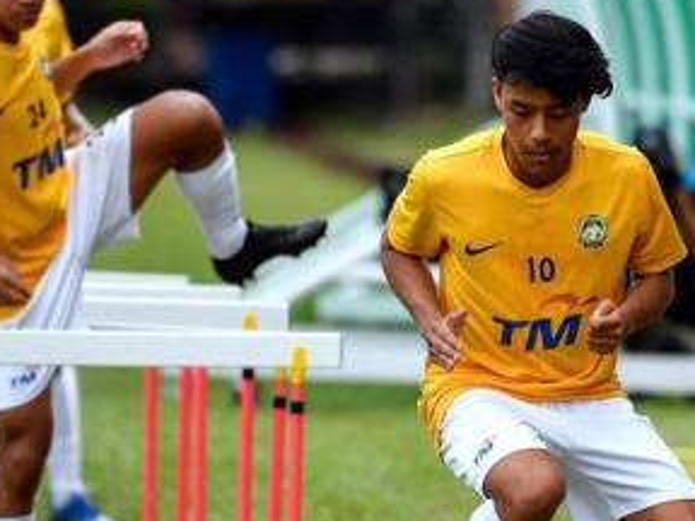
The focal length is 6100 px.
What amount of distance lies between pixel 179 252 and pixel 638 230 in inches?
1350

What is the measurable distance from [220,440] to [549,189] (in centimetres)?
1331

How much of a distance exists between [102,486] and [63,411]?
2.34 meters

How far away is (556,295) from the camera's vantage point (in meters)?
14.3

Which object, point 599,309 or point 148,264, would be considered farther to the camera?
point 148,264

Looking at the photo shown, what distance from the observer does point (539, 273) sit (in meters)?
14.3

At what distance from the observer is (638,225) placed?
14368 mm

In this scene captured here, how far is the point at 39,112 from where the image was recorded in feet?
55.3

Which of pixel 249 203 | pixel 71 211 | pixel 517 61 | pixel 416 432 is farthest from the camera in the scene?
pixel 249 203

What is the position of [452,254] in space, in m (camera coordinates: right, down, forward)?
(0.25, -0.01, 14.45)

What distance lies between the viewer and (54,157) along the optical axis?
55.8 feet

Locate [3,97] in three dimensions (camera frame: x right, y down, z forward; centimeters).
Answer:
(-93, -44, 1659)

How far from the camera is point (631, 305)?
1428 cm

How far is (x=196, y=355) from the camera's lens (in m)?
15.5

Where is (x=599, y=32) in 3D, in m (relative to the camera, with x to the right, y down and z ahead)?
(1.29, -1.17, 31.33)

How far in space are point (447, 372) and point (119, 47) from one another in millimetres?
2796

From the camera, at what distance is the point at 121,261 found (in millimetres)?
46744

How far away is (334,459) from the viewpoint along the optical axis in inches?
1036

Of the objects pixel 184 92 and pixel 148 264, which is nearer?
pixel 184 92

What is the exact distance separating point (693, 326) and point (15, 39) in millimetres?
13410

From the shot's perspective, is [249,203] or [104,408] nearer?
[104,408]

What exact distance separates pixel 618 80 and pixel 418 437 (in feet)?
21.8

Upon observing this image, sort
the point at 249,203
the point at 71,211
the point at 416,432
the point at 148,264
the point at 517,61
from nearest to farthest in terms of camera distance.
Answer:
1. the point at 517,61
2. the point at 71,211
3. the point at 416,432
4. the point at 148,264
5. the point at 249,203
